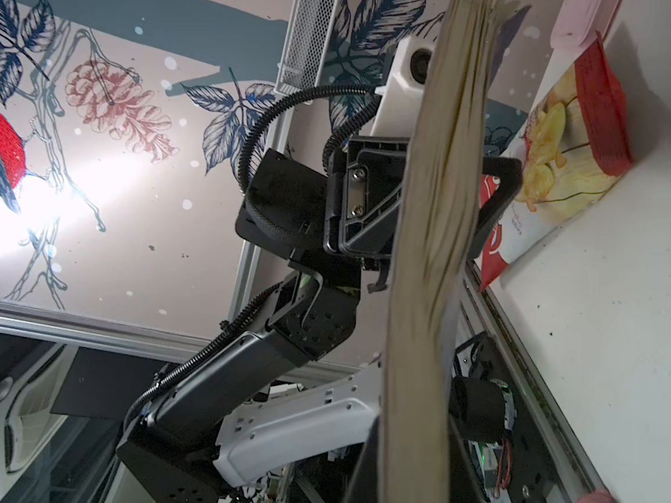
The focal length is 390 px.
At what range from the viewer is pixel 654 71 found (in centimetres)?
30.7

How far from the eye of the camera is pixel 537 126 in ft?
1.37

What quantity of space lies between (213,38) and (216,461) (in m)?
0.53

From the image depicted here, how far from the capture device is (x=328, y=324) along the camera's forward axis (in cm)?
35.2

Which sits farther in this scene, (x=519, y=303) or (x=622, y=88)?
(x=519, y=303)

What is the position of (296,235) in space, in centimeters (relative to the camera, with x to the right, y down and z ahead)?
(-2.8, -1.3, 32.5)

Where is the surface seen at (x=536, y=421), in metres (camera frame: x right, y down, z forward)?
(0.208, 0.165, 0.392)

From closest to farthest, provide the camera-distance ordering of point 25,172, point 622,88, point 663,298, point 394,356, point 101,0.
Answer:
point 394,356, point 663,298, point 622,88, point 101,0, point 25,172

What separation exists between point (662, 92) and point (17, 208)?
906 mm

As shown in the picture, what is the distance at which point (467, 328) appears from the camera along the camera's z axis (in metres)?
0.60

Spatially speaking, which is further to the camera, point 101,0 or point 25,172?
point 25,172

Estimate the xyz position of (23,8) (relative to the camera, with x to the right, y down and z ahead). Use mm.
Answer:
(-425, -321, 614)

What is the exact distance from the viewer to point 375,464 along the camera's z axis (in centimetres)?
7.6

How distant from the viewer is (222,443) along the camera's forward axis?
0.46 m

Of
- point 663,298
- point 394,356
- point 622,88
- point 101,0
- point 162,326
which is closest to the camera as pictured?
point 394,356

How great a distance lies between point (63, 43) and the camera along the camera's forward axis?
63.0cm

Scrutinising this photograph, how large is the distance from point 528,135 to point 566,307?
19.6 cm

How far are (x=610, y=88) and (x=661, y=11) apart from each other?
0.08 metres

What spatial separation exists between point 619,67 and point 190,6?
0.58 m

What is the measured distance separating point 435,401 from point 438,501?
1.4 centimetres

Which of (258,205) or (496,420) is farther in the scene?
(496,420)

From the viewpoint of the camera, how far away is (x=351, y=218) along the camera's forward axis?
0.23 meters

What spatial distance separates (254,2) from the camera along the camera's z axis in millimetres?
582
